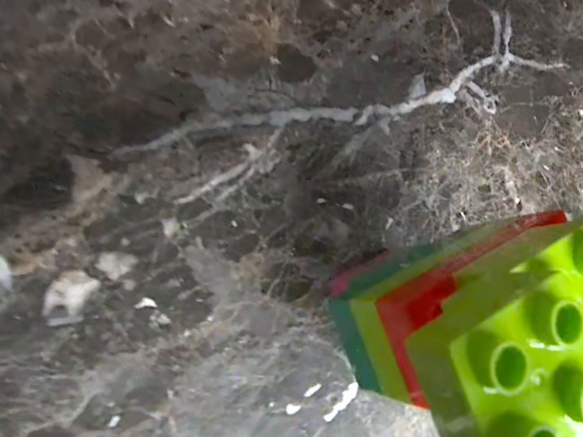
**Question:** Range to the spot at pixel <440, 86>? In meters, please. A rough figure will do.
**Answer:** 0.28 metres

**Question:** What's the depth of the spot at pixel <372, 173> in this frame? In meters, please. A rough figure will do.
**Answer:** 0.26 metres

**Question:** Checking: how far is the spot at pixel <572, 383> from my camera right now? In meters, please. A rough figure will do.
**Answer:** 0.11 metres

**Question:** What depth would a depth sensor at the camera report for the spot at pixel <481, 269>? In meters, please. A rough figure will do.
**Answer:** 0.15 metres

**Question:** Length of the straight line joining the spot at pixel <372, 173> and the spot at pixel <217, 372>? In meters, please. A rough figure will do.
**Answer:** 0.09 metres

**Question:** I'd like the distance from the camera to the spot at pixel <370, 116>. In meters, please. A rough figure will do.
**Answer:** 0.27 metres

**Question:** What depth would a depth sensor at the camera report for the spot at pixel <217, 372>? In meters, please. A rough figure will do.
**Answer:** 0.24 metres

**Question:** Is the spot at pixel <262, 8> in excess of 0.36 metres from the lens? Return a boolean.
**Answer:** False

